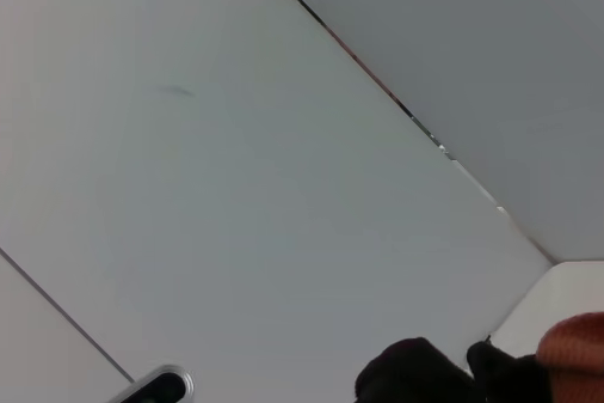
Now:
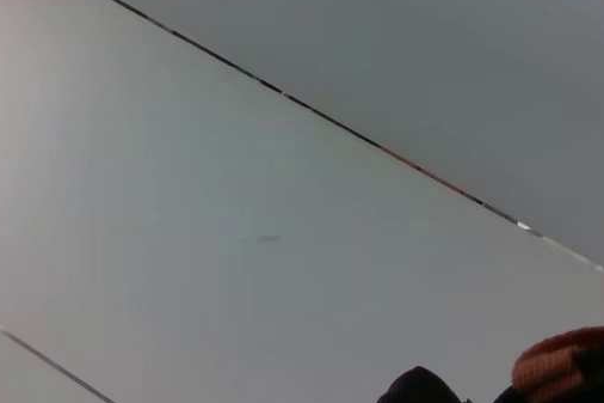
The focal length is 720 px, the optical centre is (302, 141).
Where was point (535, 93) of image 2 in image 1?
[514, 21]
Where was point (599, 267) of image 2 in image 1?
[501, 207]
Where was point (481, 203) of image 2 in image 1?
[408, 114]
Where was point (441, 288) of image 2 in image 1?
[342, 188]
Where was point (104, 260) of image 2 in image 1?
out of view
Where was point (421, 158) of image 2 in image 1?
[364, 50]
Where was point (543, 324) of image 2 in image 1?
[430, 248]
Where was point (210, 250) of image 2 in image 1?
[109, 83]
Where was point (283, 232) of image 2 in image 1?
[195, 86]
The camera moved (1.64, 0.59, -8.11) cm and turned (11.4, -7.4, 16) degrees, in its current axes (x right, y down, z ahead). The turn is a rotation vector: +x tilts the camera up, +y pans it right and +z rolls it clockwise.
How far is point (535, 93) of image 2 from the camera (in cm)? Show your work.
In image 1: (514, 21)
Lens distortion: small
With the camera's turn undone = (514, 21) rotated by (-11.4, 7.4, -16) degrees = (590, 94)
Shift in x = 590 - 535 = 55 px
Pixels from centre = 590 - 302 = 288 px
Depth = (focal length × move right - pixels from centre × move ahead) / shift = (720 × 1.64 - 288 × (-8.11)) / 55 = (1180.8 - (-2335.68)) / 55 = 3516.48 / 55 = 63.9 cm
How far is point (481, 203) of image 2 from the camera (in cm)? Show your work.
In image 1: (408, 114)
Lens distortion: small
With the camera's turn undone = (408, 114) rotated by (-11.4, 7.4, -16) degrees = (514, 215)
Shift in x = 514 - 481 = 33 px
Pixels from centre = 514 - 302 = 212 px
Depth = (focal length × move right - pixels from centre × move ahead) / shift = (720 × 1.64 - 212 × (-8.11)) / 33 = (1180.8 - (-1719.32)) / 33 = 2900.12 / 33 = 87.9 cm
